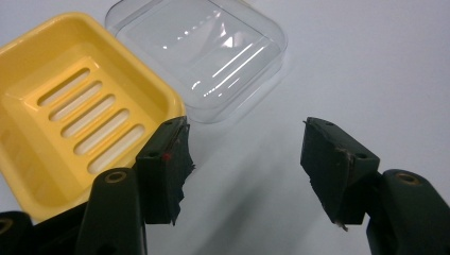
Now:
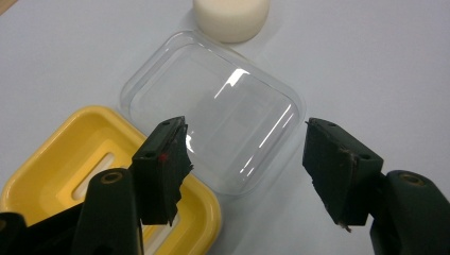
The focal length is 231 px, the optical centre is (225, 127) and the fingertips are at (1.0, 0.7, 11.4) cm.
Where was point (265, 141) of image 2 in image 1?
[242, 68]
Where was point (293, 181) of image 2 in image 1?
[267, 114]
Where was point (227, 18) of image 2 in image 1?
out of view
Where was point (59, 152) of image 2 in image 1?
[34, 52]
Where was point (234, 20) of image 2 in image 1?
out of view
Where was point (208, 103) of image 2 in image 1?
[195, 37]
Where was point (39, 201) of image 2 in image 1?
[3, 100]
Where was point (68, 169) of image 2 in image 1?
[40, 76]
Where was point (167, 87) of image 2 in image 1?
[157, 22]
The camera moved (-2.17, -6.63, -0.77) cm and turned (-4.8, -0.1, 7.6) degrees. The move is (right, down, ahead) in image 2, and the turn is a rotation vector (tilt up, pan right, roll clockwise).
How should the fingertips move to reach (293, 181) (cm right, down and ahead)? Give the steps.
Same point in image 1: (267, 114)
Lens distortion: small
Corrected for the turn = (267, 114) rotated by (4.8, 0.1, -7.6) degrees = (264, 89)
Shift in y = 89 - 181 = -92 px
Pixels from centre = 89 - 127 = -38 px
Depth = (focal length · move down - pixels from centre · move ahead) / shift = (231 · (-6.63) - (-38) · (-0.77)) / (-92) = (-1531.53 - 29.26) / (-92) = -1560.79 / (-92) = 17.0 cm
Right of the camera = (x - centre x) · depth / focal length = (293 - 225) · 17.0 / 231 = 5.0 cm
Down from the camera = (y - centre y) · depth / focal length = (181 - 127) · 17.0 / 231 = 4.0 cm
Offset = (right, down, depth) - fingertips = (5.0, 4.0, 17.0) - (1.0, 0.7, 11.4) = (4.0, 3.3, 5.6) cm
Between the fingers? no
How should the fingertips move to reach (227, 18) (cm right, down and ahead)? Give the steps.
Same point in image 1: out of view, so can't triangulate
Depth by eye ≈ 18.1 cm
Right of the camera = (x - centre x) · depth / focal length = (227 - 225) · 18.1 / 231 = 0.2 cm
Down from the camera = (y - centre y) · depth / focal length = (18 - 127) · 18.1 / 231 = -8.5 cm
Offset = (right, down, depth) - fingertips = (0.2, -8.5, 18.1) - (1.0, 0.7, 11.4) = (-0.8, -9.2, 6.7) cm
Between the fingers? no
